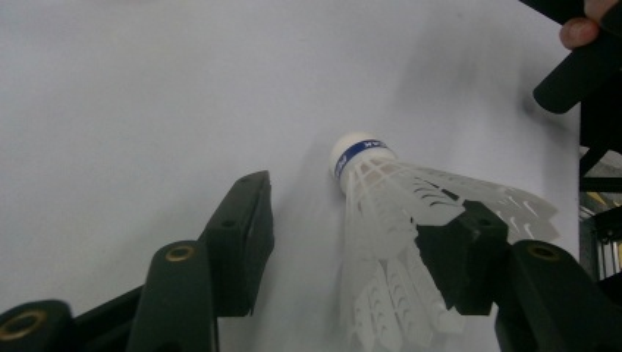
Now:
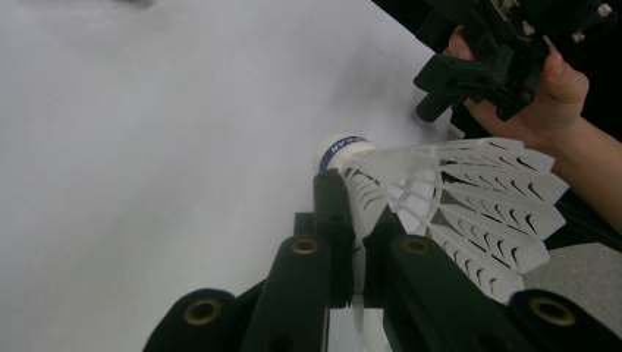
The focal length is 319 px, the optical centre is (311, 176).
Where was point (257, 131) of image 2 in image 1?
[281, 136]
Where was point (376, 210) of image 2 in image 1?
moved
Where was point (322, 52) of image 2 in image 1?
[377, 22]
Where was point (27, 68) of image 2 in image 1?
out of view
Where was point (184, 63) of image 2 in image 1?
[173, 46]
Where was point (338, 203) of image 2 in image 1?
on the gripper
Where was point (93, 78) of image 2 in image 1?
[28, 72]
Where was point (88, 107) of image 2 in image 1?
[11, 114]
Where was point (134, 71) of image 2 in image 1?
[96, 59]
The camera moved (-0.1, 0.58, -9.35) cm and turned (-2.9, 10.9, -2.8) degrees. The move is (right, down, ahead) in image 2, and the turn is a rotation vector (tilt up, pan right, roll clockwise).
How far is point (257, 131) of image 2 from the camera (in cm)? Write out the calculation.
Same point in image 1: (281, 136)
Lens distortion: small
With the camera's turn undone = (281, 136) rotated by (2.9, -10.9, 2.8) degrees = (220, 115)
Disparity in x = 220 − 257 = -37 px
Pixels from centre = 220 − 311 = -91 px
Depth = (focal length × move right − pixels from centre × move ahead) ÷ disparity = (319 × (-0.1) − (-91) × (-9.35)) ÷ (-37) = (-31.9 − 850.85) ÷ (-37) = -882.75 ÷ (-37) = 23.9 cm
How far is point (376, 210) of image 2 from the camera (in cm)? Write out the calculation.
Same point in image 1: it moved, so can't triangulate
Depth ≈ 8.8 cm
